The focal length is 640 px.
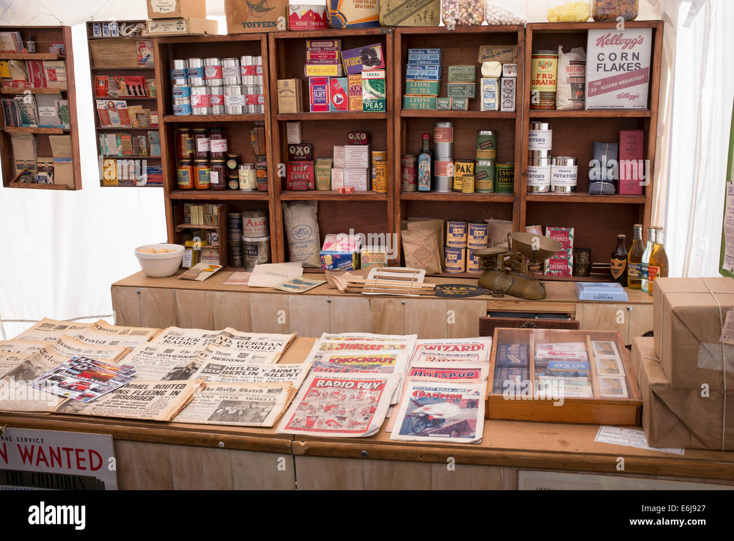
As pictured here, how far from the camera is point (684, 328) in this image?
161cm

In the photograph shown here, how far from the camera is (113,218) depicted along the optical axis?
194 inches

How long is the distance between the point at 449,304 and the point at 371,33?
159cm

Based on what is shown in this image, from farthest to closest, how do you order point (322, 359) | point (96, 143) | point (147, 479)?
point (96, 143)
point (322, 359)
point (147, 479)

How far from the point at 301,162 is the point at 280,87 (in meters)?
0.48

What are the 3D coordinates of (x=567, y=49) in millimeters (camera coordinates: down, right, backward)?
(-1257, 1142, -3623)

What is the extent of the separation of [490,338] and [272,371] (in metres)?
0.85

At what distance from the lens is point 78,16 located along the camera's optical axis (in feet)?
14.2

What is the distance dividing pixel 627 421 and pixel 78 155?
4168 millimetres

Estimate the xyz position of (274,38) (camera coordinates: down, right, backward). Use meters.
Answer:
(-1.35, -0.54, -3.71)

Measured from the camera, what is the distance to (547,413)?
6.14 feet

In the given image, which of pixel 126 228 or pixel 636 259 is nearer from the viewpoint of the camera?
pixel 636 259

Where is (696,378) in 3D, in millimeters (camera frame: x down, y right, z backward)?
(276, 846, -1636)

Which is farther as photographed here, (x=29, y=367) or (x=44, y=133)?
(x=44, y=133)

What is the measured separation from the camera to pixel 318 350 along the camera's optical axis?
7.84ft

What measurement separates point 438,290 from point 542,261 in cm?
67

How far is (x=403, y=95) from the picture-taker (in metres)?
3.72

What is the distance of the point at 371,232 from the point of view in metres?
4.17

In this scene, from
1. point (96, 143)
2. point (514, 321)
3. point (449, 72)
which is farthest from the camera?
point (96, 143)

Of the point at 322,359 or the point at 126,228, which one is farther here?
the point at 126,228

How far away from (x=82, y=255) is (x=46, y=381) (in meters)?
3.14

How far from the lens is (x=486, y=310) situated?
3.43 metres
